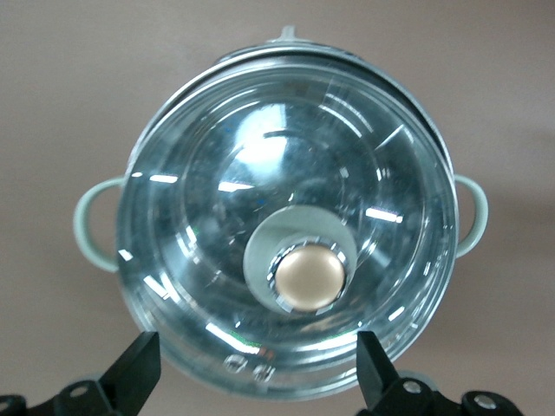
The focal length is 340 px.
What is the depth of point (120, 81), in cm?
32.7
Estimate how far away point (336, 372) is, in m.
0.25
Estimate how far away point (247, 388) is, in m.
0.25
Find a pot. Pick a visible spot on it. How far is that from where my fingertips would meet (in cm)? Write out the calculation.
Where the fingertips would meet: at (259, 338), depth ≈ 16.4 cm
Pot: at (152, 156), depth ≈ 22.3 cm
Forward = object depth - fingertip depth = 22.3 - 16.4 = 5.9 cm
Right of the fingertips ≈ -7.5 cm
Down from the fingertips ≈ -9.9 cm
Total distance = √(forward² + right² + down²) = √(5.9² + (-7.5)² + (-9.9)²) = 13.8 cm
